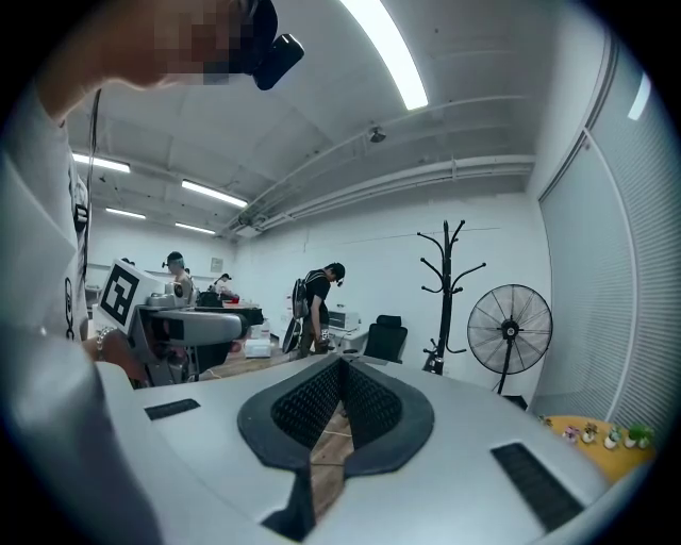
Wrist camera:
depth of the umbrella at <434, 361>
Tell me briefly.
Estimated at 2.5ft.
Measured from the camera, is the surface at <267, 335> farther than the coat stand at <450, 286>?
yes
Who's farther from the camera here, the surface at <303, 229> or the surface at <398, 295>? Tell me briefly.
The surface at <303, 229> is farther.
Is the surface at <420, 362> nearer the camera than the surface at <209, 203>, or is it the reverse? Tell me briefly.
It looks like the surface at <420, 362> is nearer.
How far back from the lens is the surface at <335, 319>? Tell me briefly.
Looks like 7.3ft.
